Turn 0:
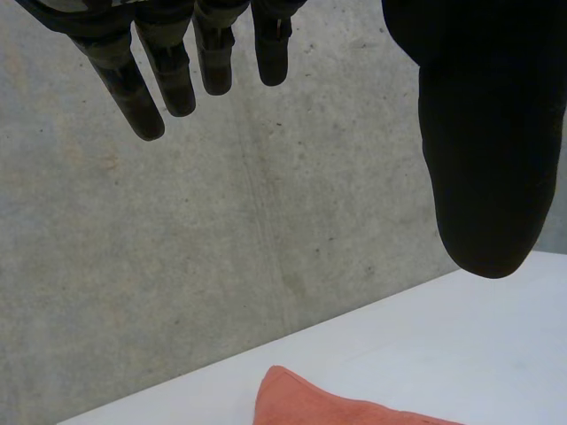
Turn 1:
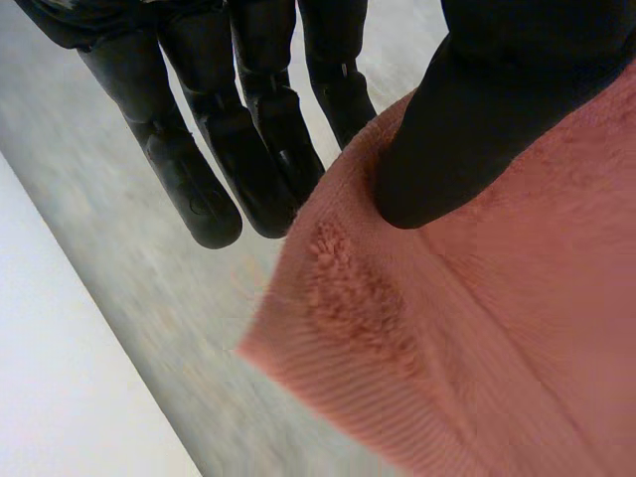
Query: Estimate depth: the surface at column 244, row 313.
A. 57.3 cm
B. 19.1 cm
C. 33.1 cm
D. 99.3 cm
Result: A. 57.3 cm
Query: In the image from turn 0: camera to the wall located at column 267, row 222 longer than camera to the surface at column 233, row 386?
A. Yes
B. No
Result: A. Yes
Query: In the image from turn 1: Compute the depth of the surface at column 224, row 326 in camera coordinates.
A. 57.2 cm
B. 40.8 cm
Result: A. 57.2 cm
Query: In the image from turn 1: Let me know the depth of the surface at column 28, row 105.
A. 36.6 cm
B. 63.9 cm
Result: B. 63.9 cm
